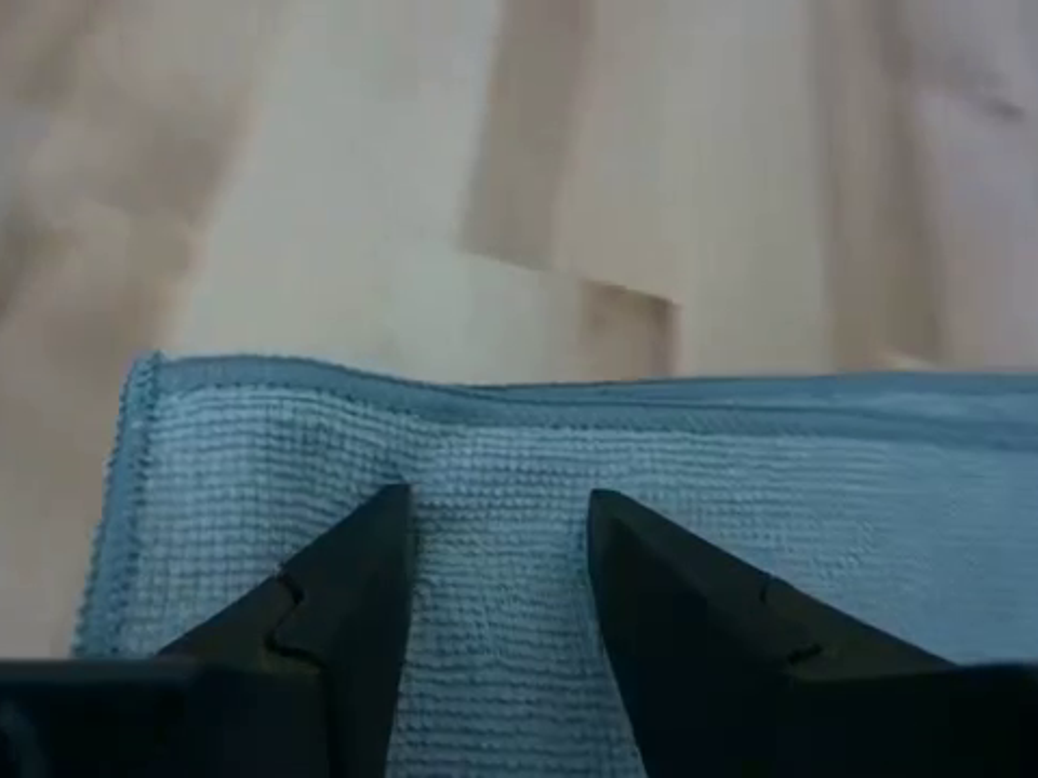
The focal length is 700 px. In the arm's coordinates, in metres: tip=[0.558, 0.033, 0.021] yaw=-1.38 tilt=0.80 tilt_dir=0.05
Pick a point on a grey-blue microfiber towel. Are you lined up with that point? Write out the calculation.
Grey-blue microfiber towel: pixel (913, 489)
Going straight down, the gripper lands at: (501, 516)
Error right in the image ≈ 0.069 m
Error up in the image ≈ 0.005 m
Image right, in the arm's axes = (cos(yaw), sin(yaw)) = (cos(-1.38), sin(-1.38)) = (0.190, -0.982)
Image up, in the arm's axes = (-sin(yaw), cos(yaw)) = (0.982, 0.190)
Move = error right * image right + error up * image up = 0.069 * (0.190, -0.982) + 0.005 * (0.982, 0.190) = (0.018, -0.067) m
New position = tip + move = (0.558, 0.033) + (0.018, -0.067) = (0.576, -0.034) m
Distance to move = sqrt(0.018^2 + (-0.067)^2) = 0.069 m
Lined up (within 0.02 m)? 0.069 >= 0.02, so no
